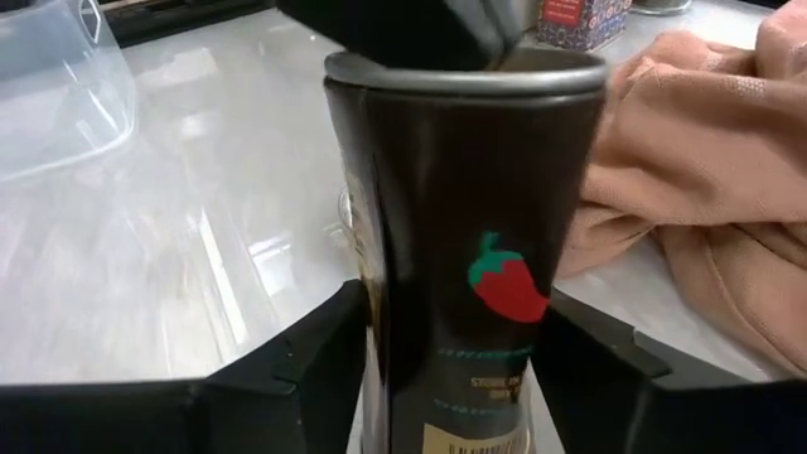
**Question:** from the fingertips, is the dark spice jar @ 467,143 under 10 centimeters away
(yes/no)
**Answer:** Yes

